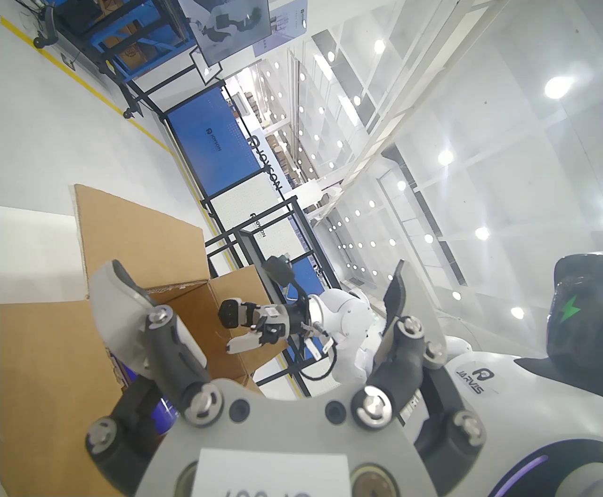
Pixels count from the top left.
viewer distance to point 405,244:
260 in
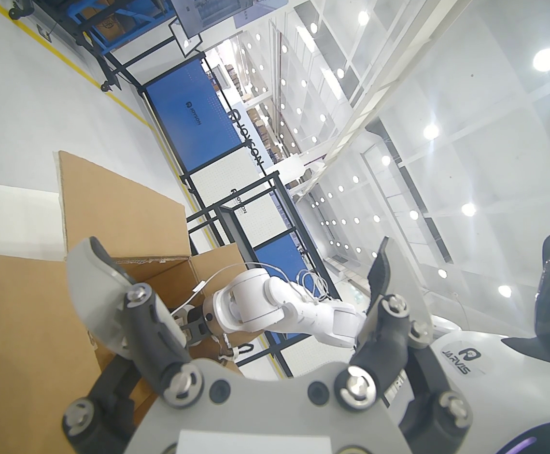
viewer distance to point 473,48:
141 in
